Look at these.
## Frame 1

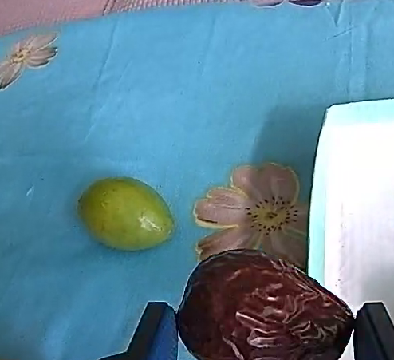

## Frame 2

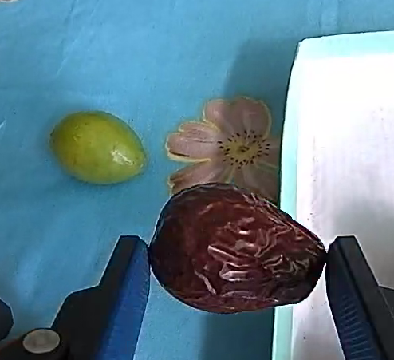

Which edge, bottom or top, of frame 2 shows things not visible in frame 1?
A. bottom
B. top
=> A
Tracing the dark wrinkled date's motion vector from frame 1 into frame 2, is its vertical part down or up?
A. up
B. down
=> A
